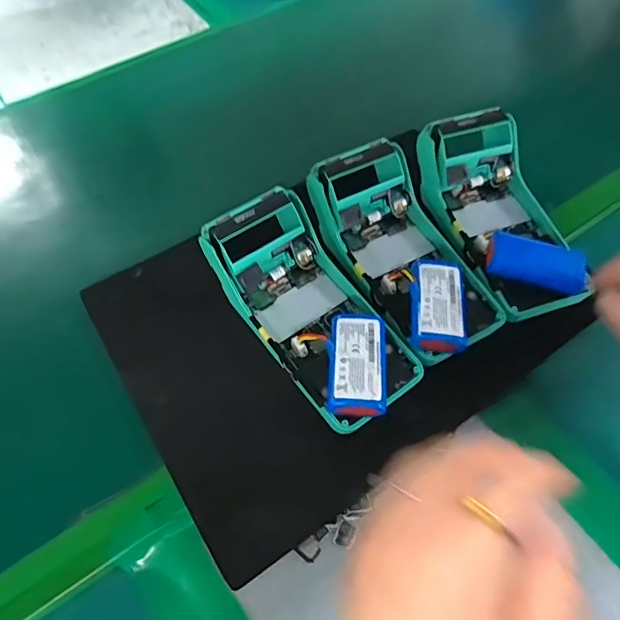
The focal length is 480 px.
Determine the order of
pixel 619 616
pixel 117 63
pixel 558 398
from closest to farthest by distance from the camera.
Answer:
pixel 619 616, pixel 558 398, pixel 117 63

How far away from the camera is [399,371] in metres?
0.321

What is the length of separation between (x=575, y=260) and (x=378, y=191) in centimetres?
14.9

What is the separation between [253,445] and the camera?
1.083 feet

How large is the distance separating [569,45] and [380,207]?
979 millimetres

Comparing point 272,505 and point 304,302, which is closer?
point 272,505

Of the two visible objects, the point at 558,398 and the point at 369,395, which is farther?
the point at 558,398

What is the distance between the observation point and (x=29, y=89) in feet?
1.843

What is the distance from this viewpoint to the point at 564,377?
351 mm

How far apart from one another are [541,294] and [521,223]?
73mm

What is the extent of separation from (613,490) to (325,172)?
0.964 ft

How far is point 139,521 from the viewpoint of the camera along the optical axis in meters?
0.300

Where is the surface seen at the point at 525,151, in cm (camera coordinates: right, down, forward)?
(48.2, -35.4, 106.6)

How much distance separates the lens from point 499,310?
1.115 ft

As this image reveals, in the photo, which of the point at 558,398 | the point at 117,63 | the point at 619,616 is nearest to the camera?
the point at 619,616

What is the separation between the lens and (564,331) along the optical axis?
0.351 meters

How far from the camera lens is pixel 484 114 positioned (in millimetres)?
382

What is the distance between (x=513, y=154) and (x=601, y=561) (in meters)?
0.297

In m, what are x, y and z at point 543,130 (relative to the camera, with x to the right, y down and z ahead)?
(0.491, -0.378, 1.006)

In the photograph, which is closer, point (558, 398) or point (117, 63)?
point (558, 398)

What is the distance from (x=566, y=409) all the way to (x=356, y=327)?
0.171m

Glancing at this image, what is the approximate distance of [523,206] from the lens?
39.9 cm

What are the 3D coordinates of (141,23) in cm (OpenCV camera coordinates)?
(-22.7, -38.5, 64.1)
